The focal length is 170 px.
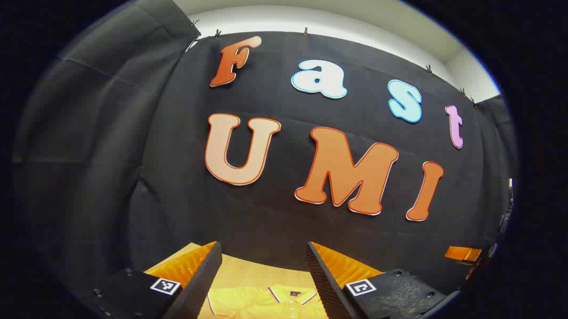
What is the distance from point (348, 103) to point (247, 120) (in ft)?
1.447

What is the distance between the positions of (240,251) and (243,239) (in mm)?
78

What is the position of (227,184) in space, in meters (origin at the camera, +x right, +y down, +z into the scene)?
(-0.236, 0.118, 0.677)

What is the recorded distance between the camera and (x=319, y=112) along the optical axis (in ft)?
2.176

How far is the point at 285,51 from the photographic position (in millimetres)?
698

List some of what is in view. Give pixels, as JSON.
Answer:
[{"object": "pale white wall band", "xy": [328, 23]}]

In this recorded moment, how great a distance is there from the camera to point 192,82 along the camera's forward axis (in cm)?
68.8

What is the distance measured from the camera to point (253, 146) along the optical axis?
2.236 ft

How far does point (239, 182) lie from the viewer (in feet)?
2.216

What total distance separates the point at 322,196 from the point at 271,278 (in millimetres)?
452

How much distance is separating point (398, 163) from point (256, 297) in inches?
31.86

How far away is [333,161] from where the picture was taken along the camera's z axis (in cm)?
64.0

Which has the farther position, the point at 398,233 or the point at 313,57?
the point at 313,57

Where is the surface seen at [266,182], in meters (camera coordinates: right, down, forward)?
(-0.070, 0.106, 0.669)

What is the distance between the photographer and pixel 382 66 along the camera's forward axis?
25.26 inches

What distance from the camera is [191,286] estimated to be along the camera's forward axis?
0.059 m
